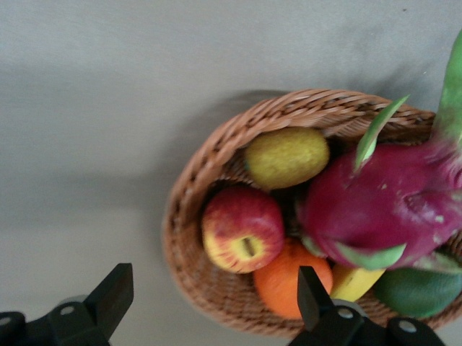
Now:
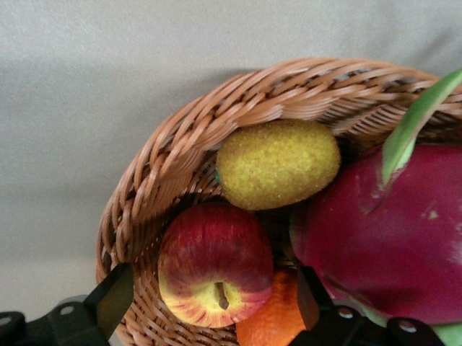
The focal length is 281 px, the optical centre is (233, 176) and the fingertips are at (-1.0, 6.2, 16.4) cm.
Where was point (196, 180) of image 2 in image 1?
[226, 170]
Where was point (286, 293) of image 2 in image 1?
[293, 250]
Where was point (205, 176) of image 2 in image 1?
[232, 168]
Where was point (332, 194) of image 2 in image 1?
[324, 178]
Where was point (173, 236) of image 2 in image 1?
[216, 207]
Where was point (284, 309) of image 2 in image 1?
[291, 260]
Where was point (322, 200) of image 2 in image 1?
[317, 181]
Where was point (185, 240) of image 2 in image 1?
[225, 209]
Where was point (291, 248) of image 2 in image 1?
[296, 216]
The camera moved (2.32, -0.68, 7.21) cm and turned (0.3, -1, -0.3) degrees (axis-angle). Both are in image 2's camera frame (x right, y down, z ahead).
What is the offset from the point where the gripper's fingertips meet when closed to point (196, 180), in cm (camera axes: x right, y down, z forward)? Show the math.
Same point in image 1: (226, 170)
Lens distortion: small
Without the rotation = (226, 170) rotated by (-0.3, 1, 0.3) degrees = (231, 171)
Shift in x = 231 - 196 = 35 px
Pixels from centre = 231 - 233 = -2 px
Depth = (focal length * move right - pixels from centre * move ahead) / shift = (281 * 2.32 - (-2) * 7.21) / 35 = (651.92 - (-14.42)) / 35 = 666.34 / 35 = 19.0 cm
Right of the camera = (x - centre x) * depth / focal length = (196 - 233) * 19.0 / 281 = -2.5 cm
Down from the camera = (y - centre y) * depth / focal length = (180 - 176) * 19.0 / 281 = 0.3 cm
Offset = (right, down, depth) - fingertips = (-2.5, 0.3, 19.0) - (-1.0, 6.2, 16.4) = (-1.5, -5.9, 2.6) cm
Is that point where the fingertips would close? no
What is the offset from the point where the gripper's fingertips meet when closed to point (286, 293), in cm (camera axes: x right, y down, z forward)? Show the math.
Same point in image 1: (293, 250)
Lens distortion: small
Without the rotation = (293, 250) rotated by (-0.3, 1, 0.3) degrees = (298, 252)
Shift in y = 252 - 293 = -41 px
Pixels from centre = 252 - 176 = 76 px
Depth = (focal length * move down - pixels from centre * move ahead) / shift = (281 * (-0.68) - 76 * 7.21) / (-41) = (-191.08 - 547.96) / (-41) = -739.04 / (-41) = 18.0 cm
Right of the camera = (x - centre x) * depth / focal length = (286 - 233) * 18.0 / 281 = 3.4 cm
Down from the camera = (y - centre y) * depth / focal length = (293 - 176) * 18.0 / 281 = 7.5 cm
Offset = (right, down, depth) - fingertips = (3.4, 7.5, 18.0) - (-1.0, 6.2, 16.4) = (4.4, 1.3, 1.6) cm
Is that point where the fingertips would close? maybe
